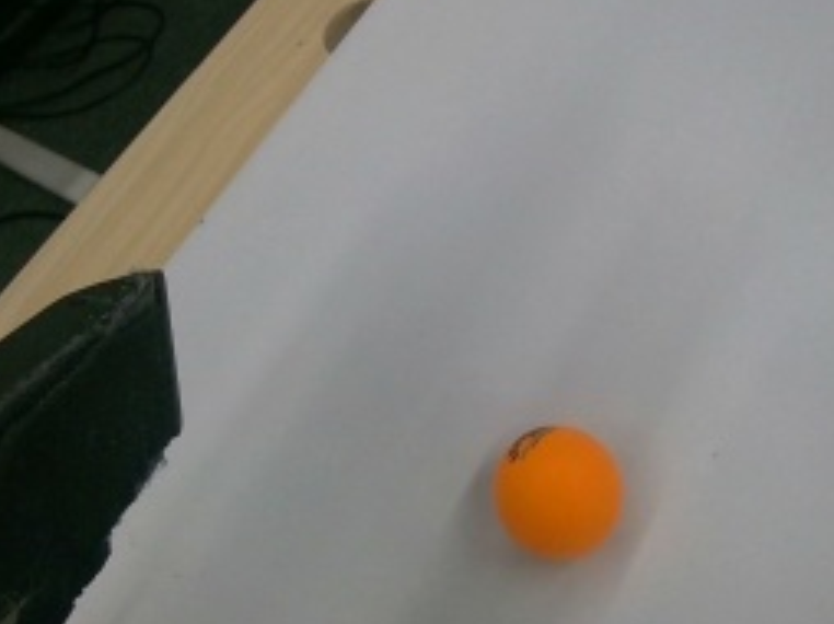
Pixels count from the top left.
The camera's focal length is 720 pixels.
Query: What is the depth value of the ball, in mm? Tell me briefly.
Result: The depth is 211 millimetres.
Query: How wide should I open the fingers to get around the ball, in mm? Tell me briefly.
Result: Maybe 39 millimetres.
